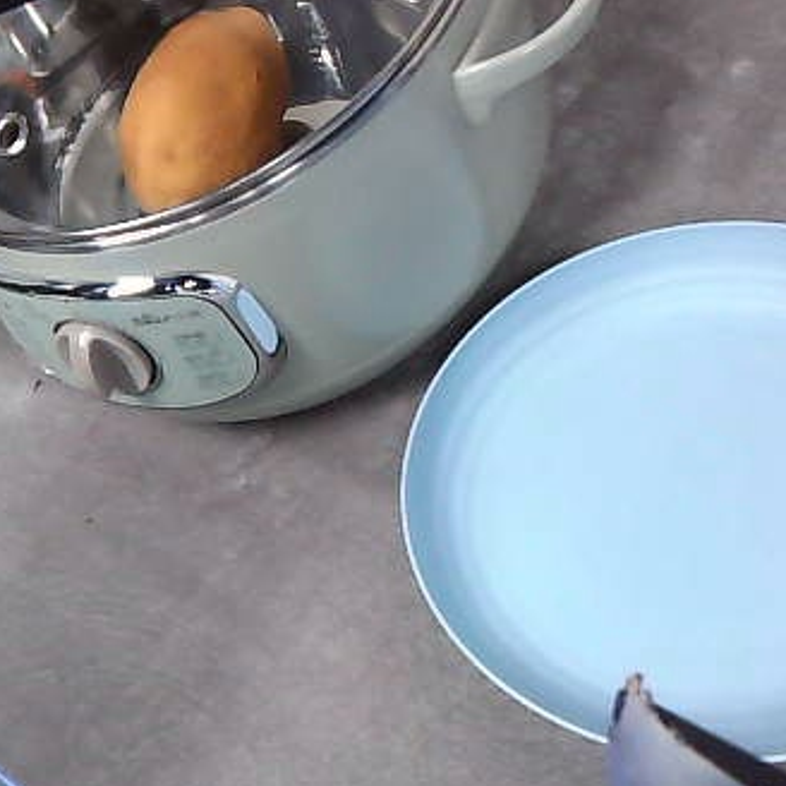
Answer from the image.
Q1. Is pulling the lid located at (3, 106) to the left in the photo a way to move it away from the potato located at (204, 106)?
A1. yes

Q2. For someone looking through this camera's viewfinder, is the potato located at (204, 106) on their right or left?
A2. left

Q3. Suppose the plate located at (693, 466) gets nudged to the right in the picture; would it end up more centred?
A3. no

